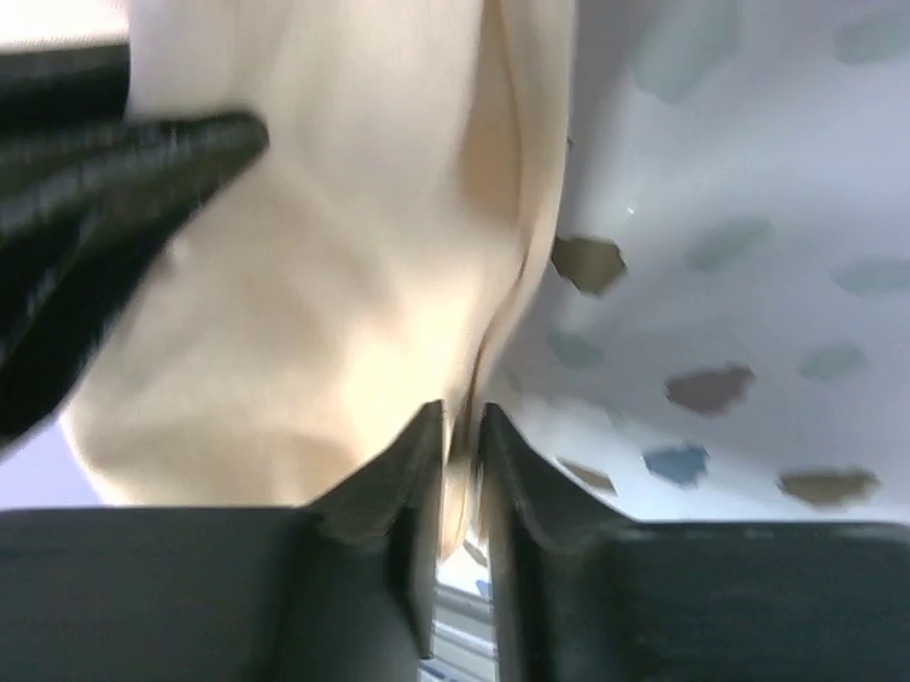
How far ahead of the fingertips, along the approach axis, is the cloth near (x=349, y=290)? I need it in cm. Format: JSON
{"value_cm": 2.4}
Is the cloth near (x=349, y=290) located at the right of the gripper, in this picture? Format: JSON
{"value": false}
